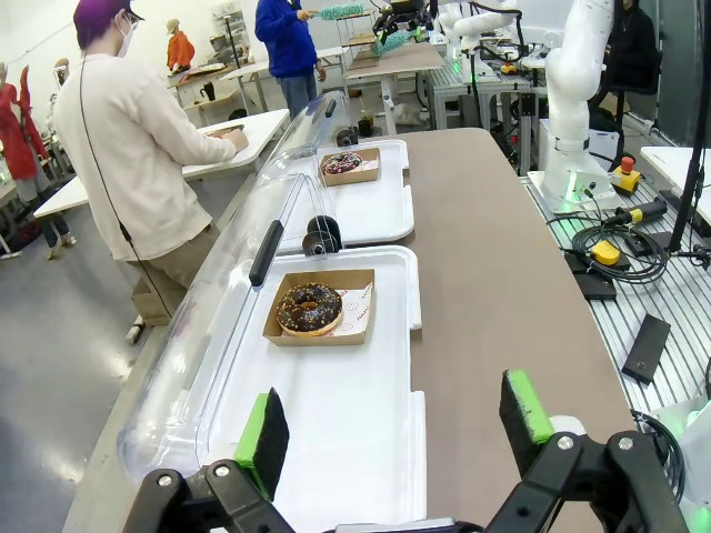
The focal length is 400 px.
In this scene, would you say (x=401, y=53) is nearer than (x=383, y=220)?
No

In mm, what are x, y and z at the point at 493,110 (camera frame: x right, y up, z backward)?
(1110, 1294, -2914)

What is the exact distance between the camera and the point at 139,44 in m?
3.66

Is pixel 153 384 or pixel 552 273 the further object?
pixel 552 273

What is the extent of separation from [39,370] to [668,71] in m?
5.22

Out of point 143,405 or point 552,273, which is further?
point 552,273

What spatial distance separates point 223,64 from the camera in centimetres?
376.7

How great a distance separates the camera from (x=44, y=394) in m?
1.68

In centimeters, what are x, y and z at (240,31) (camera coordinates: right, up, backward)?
(-128.6, 270.9, -384.8)

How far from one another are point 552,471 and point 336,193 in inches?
31.92

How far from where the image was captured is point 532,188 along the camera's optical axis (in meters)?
1.05

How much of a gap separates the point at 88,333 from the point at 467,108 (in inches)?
122.80

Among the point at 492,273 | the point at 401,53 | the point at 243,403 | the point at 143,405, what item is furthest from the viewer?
the point at 401,53

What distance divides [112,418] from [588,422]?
72.78 inches

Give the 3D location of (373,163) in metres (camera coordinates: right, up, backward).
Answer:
(0.044, 0.255, -0.921)

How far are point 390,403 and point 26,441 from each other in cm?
212.1

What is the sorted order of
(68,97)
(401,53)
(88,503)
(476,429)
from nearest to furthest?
(476,429) < (68,97) < (88,503) < (401,53)

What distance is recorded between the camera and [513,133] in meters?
2.71

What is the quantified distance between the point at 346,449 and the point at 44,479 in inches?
71.75

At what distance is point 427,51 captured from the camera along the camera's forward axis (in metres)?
2.40

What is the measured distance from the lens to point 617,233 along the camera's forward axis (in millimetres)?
813

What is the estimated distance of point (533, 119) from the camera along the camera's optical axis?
87.92 inches

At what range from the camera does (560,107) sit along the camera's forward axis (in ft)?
2.73
